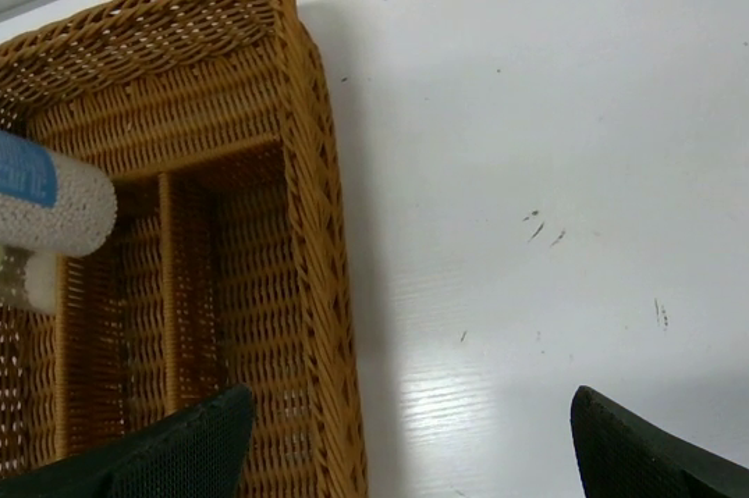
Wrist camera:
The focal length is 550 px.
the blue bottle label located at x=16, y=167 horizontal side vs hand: Left
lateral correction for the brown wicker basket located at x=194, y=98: Left
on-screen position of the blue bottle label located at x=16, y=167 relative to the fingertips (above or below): Above
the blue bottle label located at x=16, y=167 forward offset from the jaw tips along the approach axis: 155 millimetres
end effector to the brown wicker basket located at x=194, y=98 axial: 313 millimetres
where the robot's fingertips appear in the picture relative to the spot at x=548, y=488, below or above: Above
